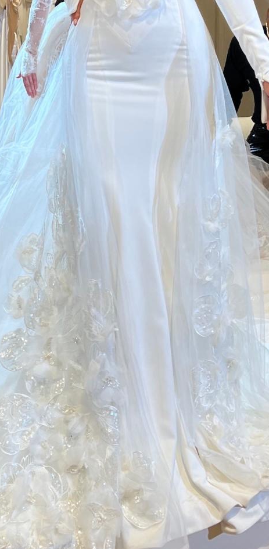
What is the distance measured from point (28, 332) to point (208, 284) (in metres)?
0.39

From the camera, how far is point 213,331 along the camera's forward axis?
1.89 metres

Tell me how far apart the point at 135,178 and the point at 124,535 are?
70 centimetres

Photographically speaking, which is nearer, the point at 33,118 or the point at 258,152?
the point at 33,118

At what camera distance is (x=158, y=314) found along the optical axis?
182 cm

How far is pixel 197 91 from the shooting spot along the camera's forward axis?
5.92 feet

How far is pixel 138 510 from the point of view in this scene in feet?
5.92

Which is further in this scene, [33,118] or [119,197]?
[33,118]

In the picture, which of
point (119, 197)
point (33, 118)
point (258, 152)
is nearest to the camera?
point (119, 197)

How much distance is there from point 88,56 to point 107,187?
277 millimetres

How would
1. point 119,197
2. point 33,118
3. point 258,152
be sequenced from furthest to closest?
point 258,152 > point 33,118 > point 119,197

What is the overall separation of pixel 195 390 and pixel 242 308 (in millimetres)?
212

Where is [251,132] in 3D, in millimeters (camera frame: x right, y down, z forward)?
(509, -615, 3741)

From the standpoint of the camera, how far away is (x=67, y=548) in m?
1.75

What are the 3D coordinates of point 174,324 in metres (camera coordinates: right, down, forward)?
(0.08, 0.10, 1.84)

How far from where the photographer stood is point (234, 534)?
1.90 metres

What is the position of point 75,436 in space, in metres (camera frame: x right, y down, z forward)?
(-0.12, 0.32, 1.81)

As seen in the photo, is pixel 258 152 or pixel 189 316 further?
pixel 258 152

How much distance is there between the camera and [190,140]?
1.81 metres

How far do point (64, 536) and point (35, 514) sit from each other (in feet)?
0.25

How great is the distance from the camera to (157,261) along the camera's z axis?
1799mm

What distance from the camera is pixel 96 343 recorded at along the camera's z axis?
1.79 metres

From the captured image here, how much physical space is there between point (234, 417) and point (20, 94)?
1.77 m
